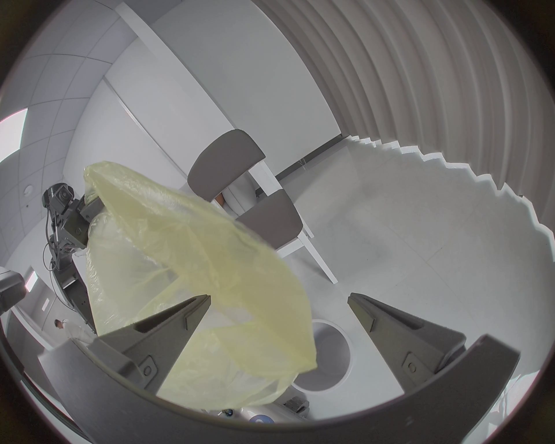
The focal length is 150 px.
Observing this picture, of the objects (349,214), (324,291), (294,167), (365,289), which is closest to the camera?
(365,289)

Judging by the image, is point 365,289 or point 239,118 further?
point 239,118

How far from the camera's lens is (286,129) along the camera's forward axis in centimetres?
170.8

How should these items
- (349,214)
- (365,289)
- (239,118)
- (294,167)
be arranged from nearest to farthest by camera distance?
(365,289)
(349,214)
(239,118)
(294,167)

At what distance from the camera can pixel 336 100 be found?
1406 mm

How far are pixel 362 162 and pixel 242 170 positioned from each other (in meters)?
1.208

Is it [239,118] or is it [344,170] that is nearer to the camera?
[344,170]

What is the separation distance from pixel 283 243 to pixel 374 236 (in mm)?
586

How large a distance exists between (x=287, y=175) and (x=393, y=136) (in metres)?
1.384

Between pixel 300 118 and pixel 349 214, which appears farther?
pixel 300 118

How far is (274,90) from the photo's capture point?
4.681 feet

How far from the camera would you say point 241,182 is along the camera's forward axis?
128.0 centimetres

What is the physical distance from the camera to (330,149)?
191.1 cm

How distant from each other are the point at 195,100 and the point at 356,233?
1.495 meters

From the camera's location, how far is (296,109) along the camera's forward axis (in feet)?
5.201

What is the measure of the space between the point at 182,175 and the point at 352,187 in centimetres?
186.8

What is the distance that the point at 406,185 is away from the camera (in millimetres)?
800

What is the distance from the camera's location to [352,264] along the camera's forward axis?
0.716 metres

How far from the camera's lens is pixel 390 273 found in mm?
568

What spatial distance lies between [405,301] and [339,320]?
11.68 inches

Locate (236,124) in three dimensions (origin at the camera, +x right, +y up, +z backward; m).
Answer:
(-0.499, 1.199, -1.589)

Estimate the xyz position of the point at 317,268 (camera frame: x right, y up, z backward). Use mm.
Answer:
(230, -263, -827)

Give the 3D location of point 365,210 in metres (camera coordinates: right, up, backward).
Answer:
(0.576, 0.087, -0.895)
